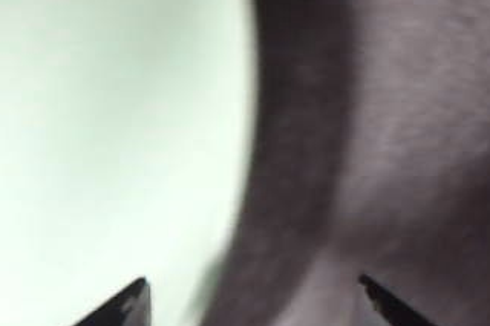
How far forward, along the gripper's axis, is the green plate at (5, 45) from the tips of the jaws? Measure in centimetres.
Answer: 9
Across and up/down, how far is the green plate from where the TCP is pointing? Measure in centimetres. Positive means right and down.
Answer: -7, -3
